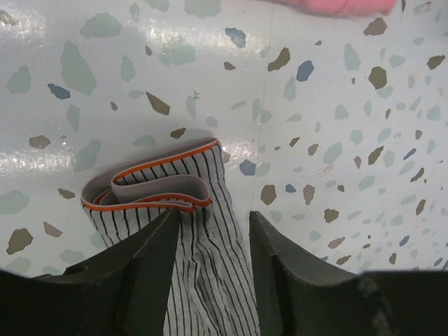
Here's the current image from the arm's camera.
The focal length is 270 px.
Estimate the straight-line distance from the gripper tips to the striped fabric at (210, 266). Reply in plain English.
Straight-line range from the fingertips to the striped fabric at (210, 266): 7.6 cm.
